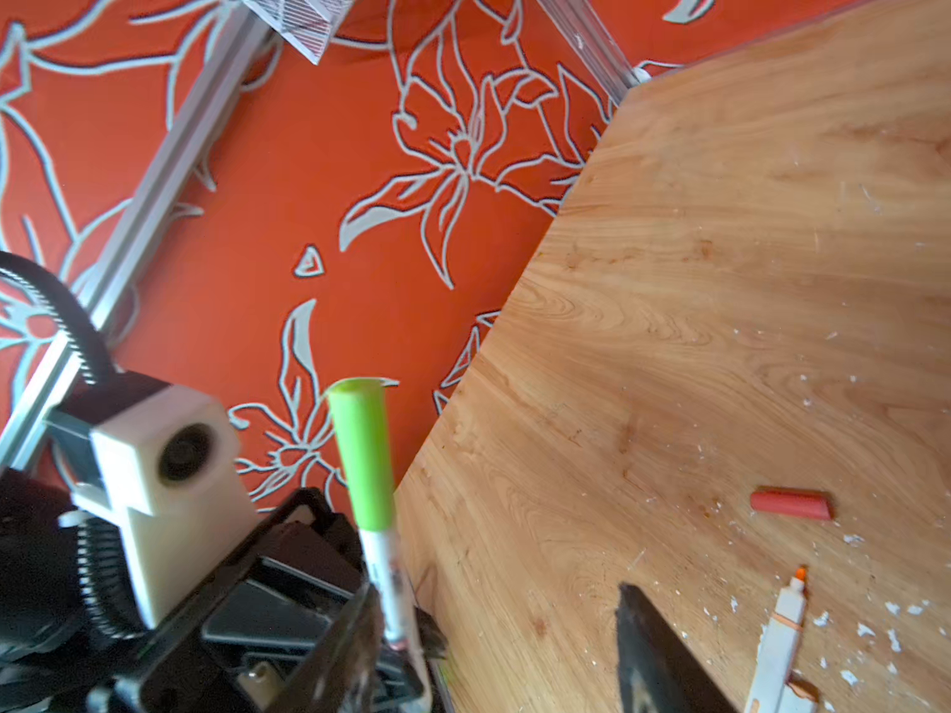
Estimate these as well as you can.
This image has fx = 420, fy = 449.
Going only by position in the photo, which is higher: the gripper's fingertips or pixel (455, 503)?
Pixel (455, 503).
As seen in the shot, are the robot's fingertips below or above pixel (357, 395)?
Below.
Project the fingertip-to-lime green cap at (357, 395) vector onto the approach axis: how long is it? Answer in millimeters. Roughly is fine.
21 mm.
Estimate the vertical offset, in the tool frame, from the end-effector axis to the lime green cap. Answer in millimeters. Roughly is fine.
39 mm up.
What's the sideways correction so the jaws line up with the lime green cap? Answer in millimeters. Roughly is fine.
30 mm to the left.
